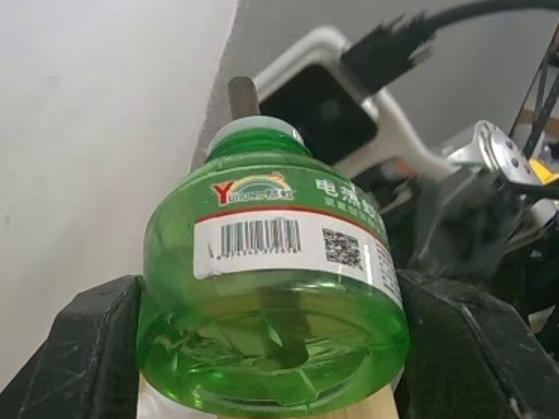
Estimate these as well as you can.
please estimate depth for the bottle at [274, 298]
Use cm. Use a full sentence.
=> The bottle at [274, 298] has a depth from the camera of 8.5cm.
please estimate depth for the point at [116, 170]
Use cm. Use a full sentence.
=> The point at [116, 170] has a depth from the camera of 42.8cm.
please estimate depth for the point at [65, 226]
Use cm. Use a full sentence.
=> The point at [65, 226] has a depth from the camera of 36.1cm.
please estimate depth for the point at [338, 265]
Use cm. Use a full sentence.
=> The point at [338, 265] has a depth from the camera of 8.9cm.
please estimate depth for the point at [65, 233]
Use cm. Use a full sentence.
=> The point at [65, 233] has a depth from the camera of 36.4cm.
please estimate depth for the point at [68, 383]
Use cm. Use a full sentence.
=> The point at [68, 383] has a depth from the camera of 6.4cm.
